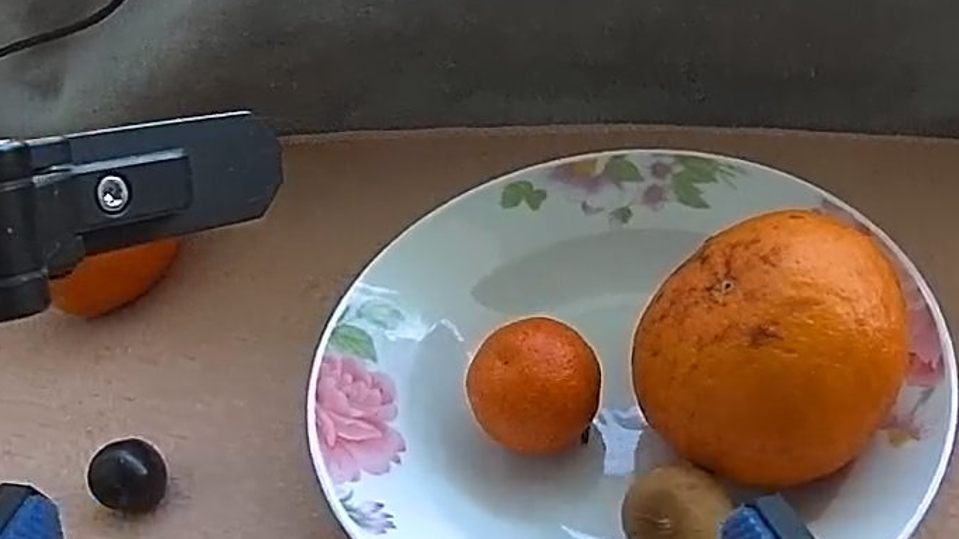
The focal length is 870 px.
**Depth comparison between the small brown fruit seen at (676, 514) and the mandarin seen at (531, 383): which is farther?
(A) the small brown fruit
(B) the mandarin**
B

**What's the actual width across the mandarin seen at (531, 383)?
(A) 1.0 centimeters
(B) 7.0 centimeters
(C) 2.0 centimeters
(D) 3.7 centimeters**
D

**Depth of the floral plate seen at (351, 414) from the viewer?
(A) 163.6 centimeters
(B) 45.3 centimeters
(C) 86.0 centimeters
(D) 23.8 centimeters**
D

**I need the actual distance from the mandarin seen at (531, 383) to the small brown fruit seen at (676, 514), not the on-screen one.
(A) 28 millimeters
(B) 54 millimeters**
B

